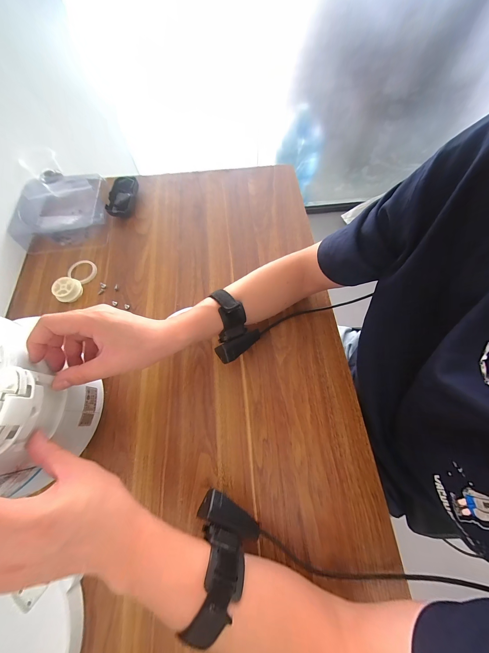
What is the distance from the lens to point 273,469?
0.325 metres

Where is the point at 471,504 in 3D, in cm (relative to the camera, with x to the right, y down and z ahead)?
(20.2, 15.8, 20.3)

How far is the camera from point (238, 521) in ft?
0.865

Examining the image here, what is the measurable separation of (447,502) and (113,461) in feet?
1.337

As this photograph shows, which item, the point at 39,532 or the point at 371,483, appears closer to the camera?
the point at 39,532

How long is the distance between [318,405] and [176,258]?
0.382 meters

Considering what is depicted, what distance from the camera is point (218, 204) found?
0.536m

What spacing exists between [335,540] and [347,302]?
346 millimetres

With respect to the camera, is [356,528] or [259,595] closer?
[259,595]

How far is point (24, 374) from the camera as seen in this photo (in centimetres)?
20.9

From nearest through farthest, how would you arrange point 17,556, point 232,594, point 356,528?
point 17,556, point 232,594, point 356,528

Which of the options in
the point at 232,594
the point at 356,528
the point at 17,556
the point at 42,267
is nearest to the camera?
the point at 17,556

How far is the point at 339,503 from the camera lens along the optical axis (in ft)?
1.018

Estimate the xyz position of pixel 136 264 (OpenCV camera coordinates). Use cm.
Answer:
(-22.5, -13.0, 47.6)

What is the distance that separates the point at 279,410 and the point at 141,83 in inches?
33.63

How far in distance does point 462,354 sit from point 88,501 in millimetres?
337

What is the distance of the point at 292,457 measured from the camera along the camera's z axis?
1.086ft

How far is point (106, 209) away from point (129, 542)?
583 mm

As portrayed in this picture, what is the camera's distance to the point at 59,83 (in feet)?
2.202

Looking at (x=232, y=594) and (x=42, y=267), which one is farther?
(x=42, y=267)

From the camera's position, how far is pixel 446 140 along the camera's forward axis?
3.970 feet

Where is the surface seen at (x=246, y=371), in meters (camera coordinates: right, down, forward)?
(0.003, 0.075, 0.376)

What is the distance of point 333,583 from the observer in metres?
0.265
